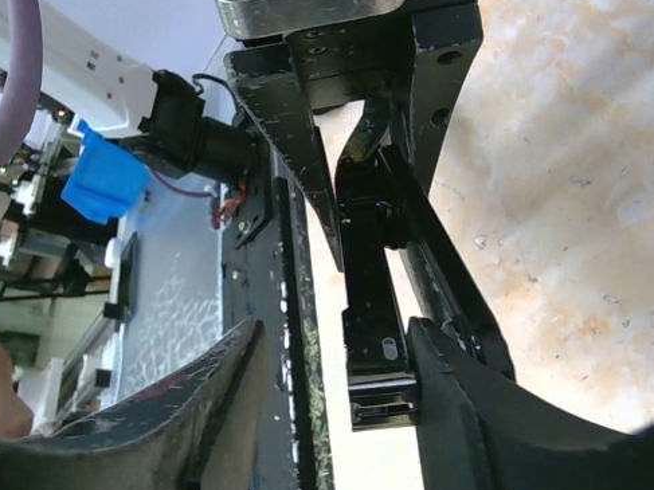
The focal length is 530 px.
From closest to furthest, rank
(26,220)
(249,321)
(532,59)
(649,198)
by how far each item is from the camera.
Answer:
(249,321) < (649,198) < (532,59) < (26,220)

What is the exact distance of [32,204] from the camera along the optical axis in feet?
9.260

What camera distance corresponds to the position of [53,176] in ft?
9.719

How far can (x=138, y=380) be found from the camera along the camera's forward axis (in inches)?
28.87

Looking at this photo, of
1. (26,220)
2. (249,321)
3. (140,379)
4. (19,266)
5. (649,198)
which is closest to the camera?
(249,321)

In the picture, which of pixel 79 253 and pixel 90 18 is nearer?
pixel 90 18

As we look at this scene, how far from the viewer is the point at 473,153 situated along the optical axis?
321mm

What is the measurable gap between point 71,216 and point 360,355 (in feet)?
10.932

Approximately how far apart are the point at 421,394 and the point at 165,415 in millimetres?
66

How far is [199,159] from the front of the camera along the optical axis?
1.785 ft

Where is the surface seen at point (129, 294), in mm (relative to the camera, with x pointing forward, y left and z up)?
(886, 327, -83)

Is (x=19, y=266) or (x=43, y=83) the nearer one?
(x=43, y=83)

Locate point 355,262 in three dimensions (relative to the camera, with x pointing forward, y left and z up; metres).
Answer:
(0.174, -0.010, -0.006)

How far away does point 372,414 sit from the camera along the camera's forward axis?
12.9 cm

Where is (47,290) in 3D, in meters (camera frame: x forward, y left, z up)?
(3.157, 1.642, -0.270)

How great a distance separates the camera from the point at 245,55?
6.33 inches

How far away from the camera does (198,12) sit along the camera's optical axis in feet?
2.550

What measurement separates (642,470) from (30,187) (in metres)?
3.208

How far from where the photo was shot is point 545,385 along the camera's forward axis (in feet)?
0.796

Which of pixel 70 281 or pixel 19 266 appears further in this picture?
pixel 19 266

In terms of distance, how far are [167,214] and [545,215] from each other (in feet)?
2.157

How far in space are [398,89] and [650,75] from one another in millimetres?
131

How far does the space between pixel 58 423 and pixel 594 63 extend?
3.352 ft
